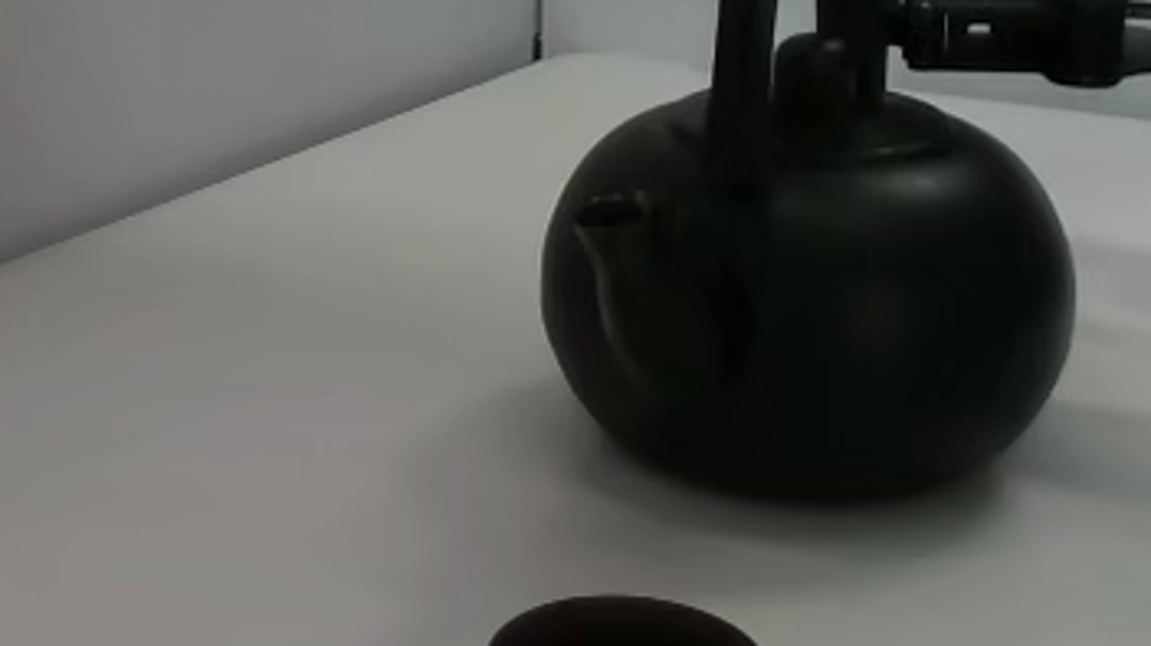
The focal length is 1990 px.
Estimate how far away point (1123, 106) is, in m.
0.90
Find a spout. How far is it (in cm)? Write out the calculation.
Position in the image: (664, 332)
Edge pixels: (605, 323), (691, 276)
Size in the image = √((691 - 605)² + (323 - 276)²) = 98 px
True size ≈ 2.2 cm
Distance = focal length × true size / size in the image = 1990 × 2.2 / 98 = 44.7 cm
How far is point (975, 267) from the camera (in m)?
0.47
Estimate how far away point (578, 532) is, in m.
0.48
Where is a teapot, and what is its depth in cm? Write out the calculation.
Position in the image: (811, 283)
Edge pixels: (555, 346), (953, 118)
Size in the image = √((953 - 555)² + (346 - 118)²) = 459 px
True size ≈ 11.5 cm
Distance = focal length × true size / size in the image = 1990 × 11.5 / 459 = 49.9 cm
